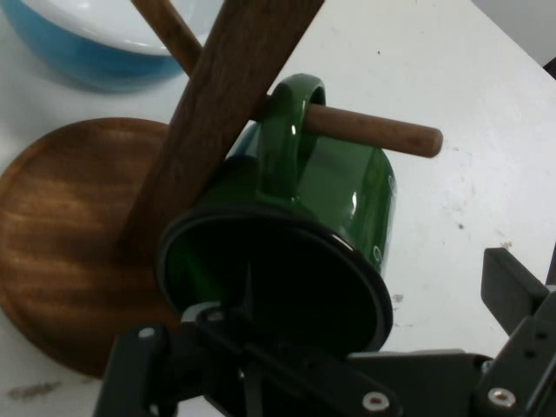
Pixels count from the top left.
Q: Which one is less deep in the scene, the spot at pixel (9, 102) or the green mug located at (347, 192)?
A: green mug located at (347, 192)
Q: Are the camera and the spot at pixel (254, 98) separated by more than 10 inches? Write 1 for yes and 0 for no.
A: 0
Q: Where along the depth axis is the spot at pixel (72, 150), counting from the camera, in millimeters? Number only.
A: 277
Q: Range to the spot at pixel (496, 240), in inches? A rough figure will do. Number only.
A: 17
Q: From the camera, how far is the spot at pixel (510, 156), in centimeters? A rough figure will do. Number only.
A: 48
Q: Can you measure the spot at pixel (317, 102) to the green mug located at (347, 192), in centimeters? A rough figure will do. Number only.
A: 3
